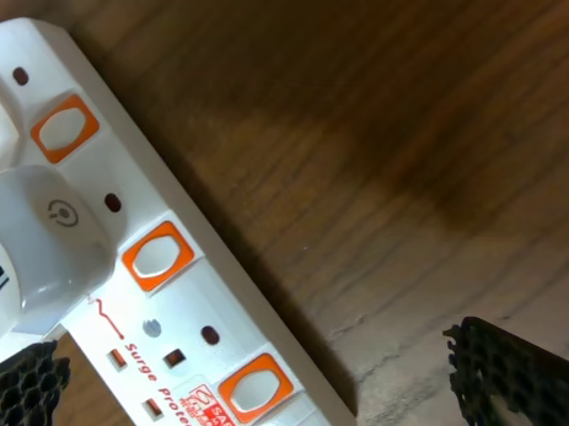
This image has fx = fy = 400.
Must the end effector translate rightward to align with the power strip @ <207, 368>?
No
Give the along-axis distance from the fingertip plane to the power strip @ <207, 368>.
2.8 cm
